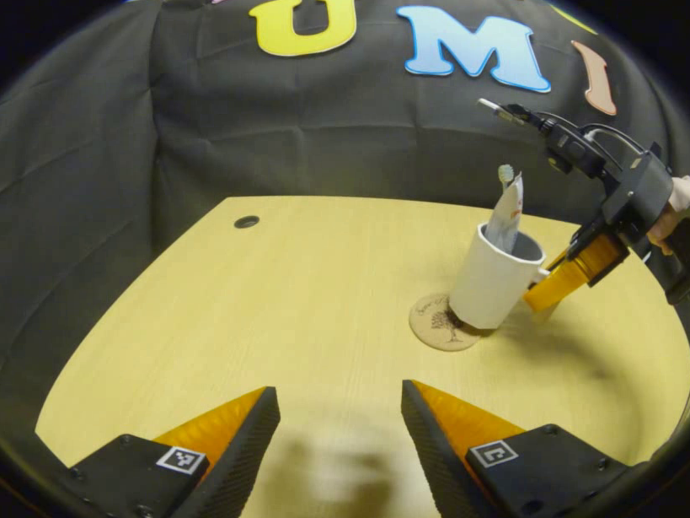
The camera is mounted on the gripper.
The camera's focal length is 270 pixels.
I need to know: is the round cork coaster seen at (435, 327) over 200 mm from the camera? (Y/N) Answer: Y
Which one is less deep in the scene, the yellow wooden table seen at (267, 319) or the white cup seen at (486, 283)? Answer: the white cup
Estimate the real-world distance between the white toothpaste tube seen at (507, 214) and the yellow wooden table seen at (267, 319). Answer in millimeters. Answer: 333 mm
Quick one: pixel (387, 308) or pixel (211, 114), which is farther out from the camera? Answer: pixel (211, 114)
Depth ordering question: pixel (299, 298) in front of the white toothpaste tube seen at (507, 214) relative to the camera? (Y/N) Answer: N
